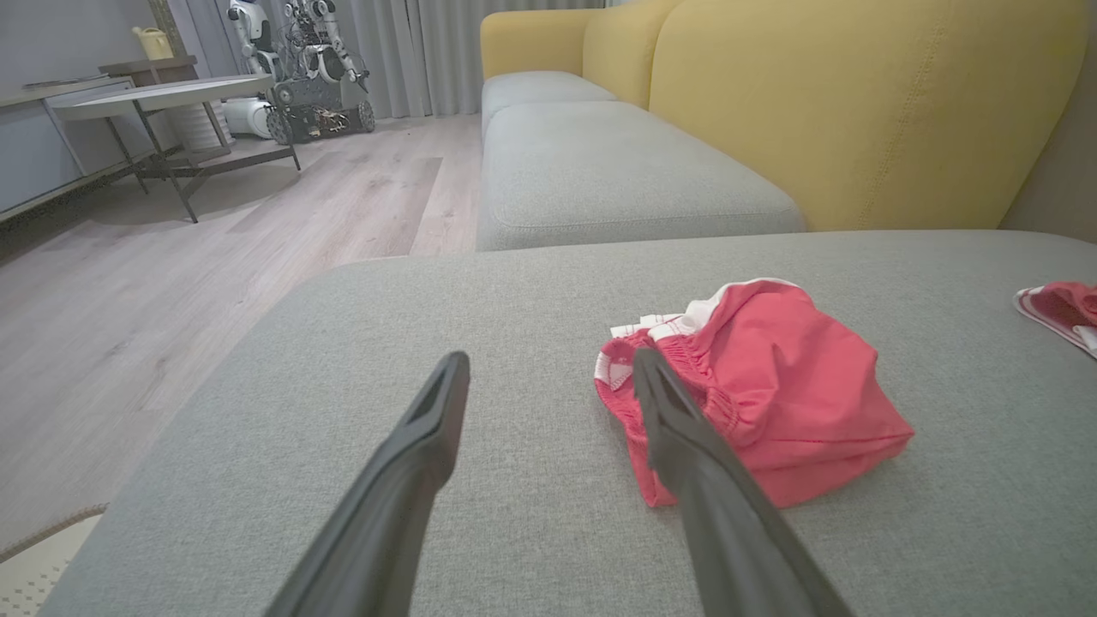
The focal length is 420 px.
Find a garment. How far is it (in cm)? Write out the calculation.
Position in the image: (775, 367)
Opposite edges: (707, 300), (794, 503)
Span in pixels = √((794 - 707)² + (503 - 300)²) = 221 px
Physical span ≈ 12.4 cm
Depth = focal length × physical span / span in pixels = 420 × 12.4 / 221 = 23.6 cm
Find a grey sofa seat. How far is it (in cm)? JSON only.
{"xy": [954, 534], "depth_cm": 21.2}
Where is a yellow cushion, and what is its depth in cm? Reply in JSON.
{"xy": [885, 104], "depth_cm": 58.7}
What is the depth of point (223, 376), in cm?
35.5
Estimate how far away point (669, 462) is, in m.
0.081
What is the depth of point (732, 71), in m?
0.962
